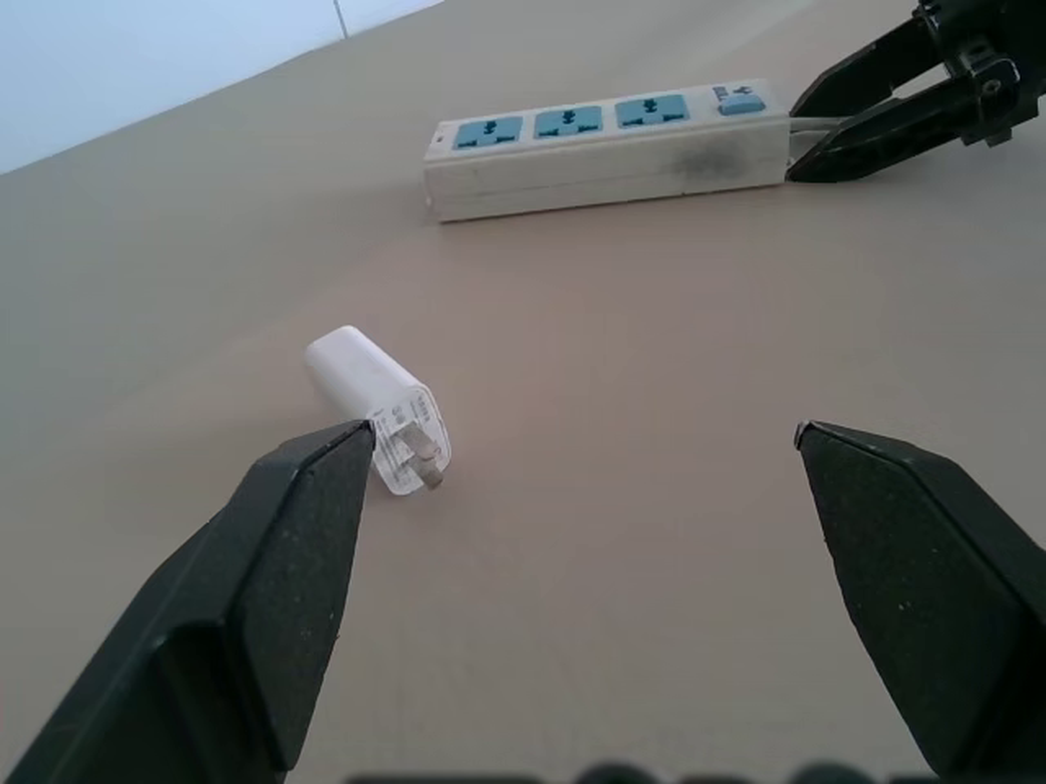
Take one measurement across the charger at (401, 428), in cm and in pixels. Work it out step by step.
Actual size: about 6.1 cm
Edge pixels: (336, 330), (438, 484)
Size in the image = sqrt((438 - 336)^2 + (484 - 330)^2) = 185 px
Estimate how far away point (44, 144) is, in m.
0.532
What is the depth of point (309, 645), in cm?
7.4
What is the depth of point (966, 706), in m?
0.065
